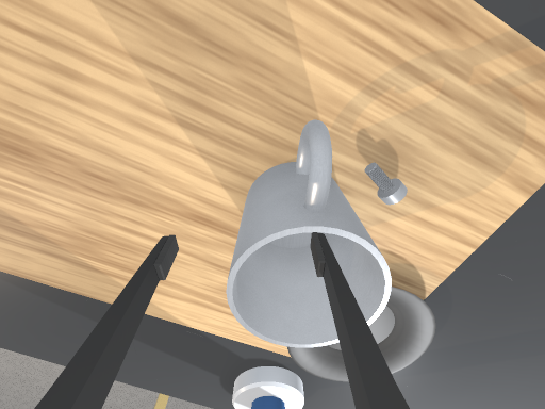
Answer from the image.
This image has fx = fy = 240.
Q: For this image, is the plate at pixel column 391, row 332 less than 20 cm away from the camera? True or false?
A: false
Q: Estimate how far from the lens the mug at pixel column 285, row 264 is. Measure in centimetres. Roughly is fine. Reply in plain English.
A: Its depth is about 19 cm.
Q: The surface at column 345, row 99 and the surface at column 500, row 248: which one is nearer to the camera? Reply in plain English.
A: That would be the surface at column 345, row 99.
